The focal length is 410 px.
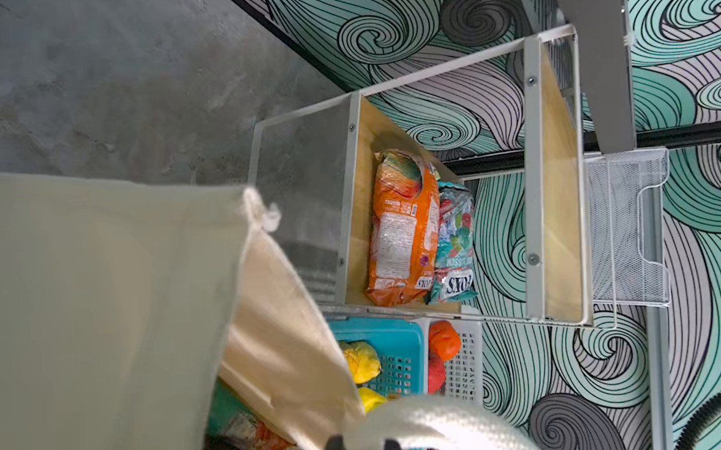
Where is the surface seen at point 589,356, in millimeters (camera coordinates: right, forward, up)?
(454, 820, -244)

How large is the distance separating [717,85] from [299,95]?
65.6 centimetres

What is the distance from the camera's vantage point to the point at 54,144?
339 mm

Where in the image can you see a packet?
(252, 432)

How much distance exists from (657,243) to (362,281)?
632mm

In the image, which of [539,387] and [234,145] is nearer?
[234,145]

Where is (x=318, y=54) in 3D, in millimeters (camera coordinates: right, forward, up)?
(-67, 654, 254)

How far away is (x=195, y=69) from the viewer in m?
0.452

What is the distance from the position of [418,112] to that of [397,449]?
780 mm

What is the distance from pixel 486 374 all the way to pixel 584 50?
0.745m

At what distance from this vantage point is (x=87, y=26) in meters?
0.365

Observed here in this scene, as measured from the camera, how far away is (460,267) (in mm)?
550

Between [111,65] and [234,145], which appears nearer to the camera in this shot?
[111,65]

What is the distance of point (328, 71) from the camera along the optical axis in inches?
27.64

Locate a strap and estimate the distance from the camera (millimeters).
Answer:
[478,429], 98 millimeters

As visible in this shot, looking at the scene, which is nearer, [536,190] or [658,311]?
[536,190]

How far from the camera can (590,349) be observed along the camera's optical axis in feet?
2.697

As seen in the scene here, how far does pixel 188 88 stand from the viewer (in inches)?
17.53

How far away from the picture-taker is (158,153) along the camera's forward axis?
0.412 m
